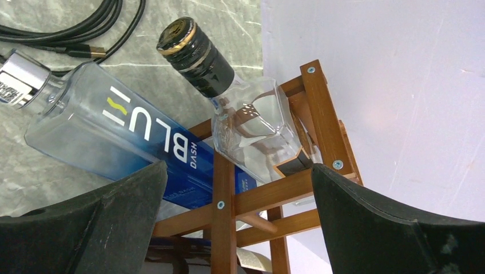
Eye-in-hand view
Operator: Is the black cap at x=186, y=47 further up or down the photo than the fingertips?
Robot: up
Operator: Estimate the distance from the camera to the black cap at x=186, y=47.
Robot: 0.141 m
